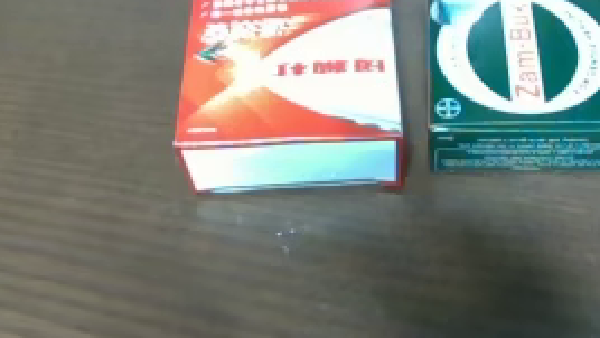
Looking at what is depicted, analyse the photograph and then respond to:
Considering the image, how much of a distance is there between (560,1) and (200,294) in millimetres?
156

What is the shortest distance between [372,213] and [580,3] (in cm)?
10.2

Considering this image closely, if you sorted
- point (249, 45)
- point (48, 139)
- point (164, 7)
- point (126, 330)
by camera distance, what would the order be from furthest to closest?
point (164, 7)
point (48, 139)
point (249, 45)
point (126, 330)

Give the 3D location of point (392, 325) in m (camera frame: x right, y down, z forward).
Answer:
(0.027, 0.046, 0.214)

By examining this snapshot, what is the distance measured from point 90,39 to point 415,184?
0.490 ft

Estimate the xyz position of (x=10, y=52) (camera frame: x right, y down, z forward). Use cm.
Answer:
(-12.0, -4.8, 30.1)

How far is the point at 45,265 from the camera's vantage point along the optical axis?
24.0 centimetres

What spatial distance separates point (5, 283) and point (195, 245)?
0.208 ft

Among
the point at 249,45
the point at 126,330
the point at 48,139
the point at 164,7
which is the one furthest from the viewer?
the point at 164,7

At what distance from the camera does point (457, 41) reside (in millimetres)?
242

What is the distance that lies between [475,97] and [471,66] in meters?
0.013

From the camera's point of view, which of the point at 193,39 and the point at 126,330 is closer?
the point at 126,330

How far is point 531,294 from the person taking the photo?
21.5 cm

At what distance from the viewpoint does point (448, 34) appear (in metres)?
0.244

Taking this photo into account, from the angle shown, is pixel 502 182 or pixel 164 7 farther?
pixel 164 7

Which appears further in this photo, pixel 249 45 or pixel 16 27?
pixel 16 27

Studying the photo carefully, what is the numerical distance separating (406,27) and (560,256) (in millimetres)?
110

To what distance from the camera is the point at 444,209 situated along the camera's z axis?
23.5 centimetres

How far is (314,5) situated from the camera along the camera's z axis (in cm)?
25.3

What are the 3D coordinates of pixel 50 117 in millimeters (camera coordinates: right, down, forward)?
(-95, -20, 278)

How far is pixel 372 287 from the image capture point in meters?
0.222

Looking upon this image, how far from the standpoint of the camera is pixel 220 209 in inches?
9.63

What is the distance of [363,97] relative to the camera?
228 mm
